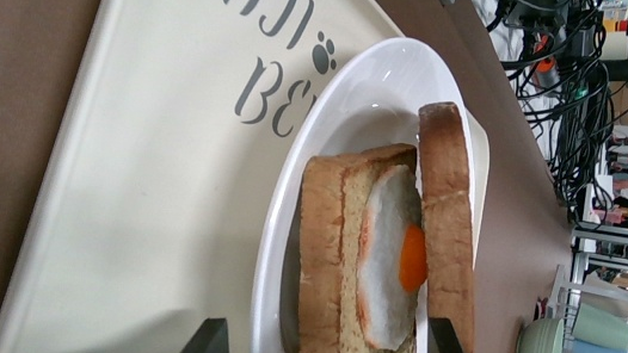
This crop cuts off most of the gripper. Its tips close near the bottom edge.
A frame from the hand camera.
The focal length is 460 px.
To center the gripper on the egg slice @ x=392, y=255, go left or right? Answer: Right
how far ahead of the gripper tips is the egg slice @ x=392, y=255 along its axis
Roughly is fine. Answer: Approx. 4 centimetres
